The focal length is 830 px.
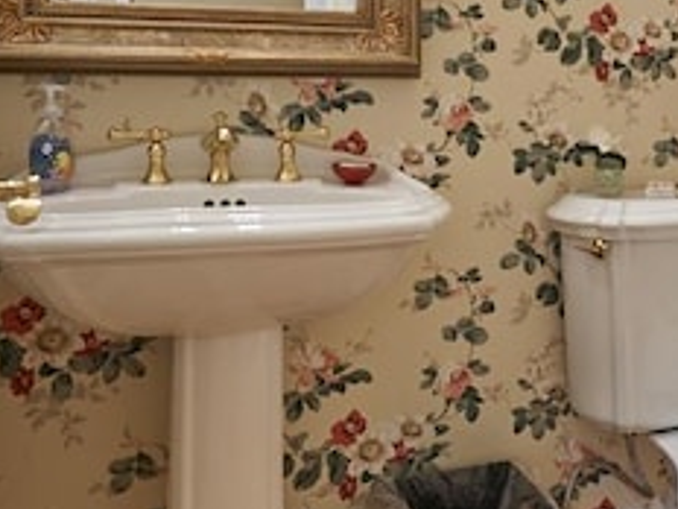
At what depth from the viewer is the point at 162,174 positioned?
1515mm

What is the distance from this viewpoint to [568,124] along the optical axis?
1.66 meters

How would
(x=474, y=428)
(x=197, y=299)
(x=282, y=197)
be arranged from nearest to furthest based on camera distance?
(x=197, y=299) → (x=282, y=197) → (x=474, y=428)

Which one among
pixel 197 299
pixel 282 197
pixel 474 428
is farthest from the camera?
pixel 474 428

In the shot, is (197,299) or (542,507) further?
(542,507)

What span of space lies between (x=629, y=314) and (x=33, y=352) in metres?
1.03

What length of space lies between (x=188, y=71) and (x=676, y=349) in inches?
40.5

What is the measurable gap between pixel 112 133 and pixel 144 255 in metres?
0.47

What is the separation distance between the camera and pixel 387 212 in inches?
46.8

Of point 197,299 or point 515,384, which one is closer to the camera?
point 197,299

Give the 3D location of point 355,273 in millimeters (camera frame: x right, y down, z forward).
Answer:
(31, 22, 1200)

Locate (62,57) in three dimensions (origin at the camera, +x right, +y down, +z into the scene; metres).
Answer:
(-0.43, -0.33, 1.48)

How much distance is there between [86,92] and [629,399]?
1.11 meters

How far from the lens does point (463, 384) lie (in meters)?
1.71

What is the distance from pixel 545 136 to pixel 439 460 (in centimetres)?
68

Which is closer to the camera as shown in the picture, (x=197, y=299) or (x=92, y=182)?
(x=197, y=299)

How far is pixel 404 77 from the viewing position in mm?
1576

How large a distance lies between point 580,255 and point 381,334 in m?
0.41

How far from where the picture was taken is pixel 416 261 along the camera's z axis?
5.42ft

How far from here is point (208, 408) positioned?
138 centimetres

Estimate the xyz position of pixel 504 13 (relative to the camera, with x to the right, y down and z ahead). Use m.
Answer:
(0.33, -0.48, 1.60)

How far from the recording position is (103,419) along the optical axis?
1.63 meters

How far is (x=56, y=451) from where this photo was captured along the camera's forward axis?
1.63 metres
